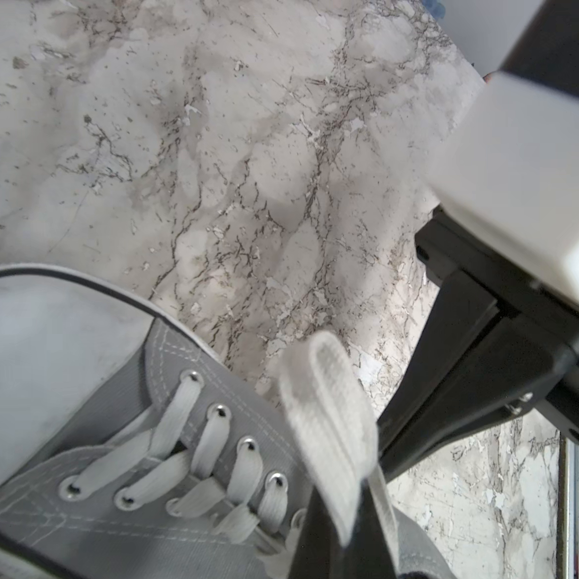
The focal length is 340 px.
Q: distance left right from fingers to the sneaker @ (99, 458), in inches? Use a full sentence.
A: The lateral shift required before the jaws line up with the sneaker @ (99, 458) is 3.0 inches left.
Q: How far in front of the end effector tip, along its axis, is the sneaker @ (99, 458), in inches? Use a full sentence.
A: The approach depth from the fingertips to the sneaker @ (99, 458) is about 0.5 inches.
